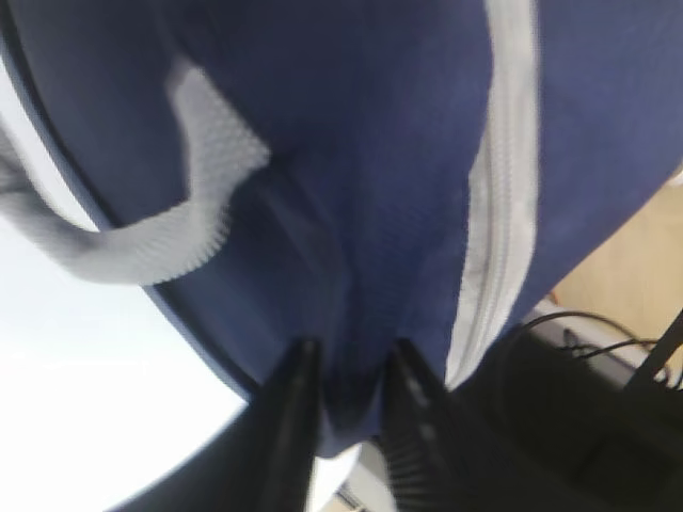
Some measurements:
What's the depth of the point at (x=430, y=406) in this frame? Answer: 8.7 cm.
What's the spatial distance between the point at (x=430, y=406) and the point at (x=572, y=280)? Answer: 127.9 cm.
Less than 110 cm from the camera: is that where the point at (x=559, y=386) is? Write 1 for yes and 0 for no. Answer: 1
The point at (x=16, y=296) is how far from the camera? Answer: 28.1 cm.
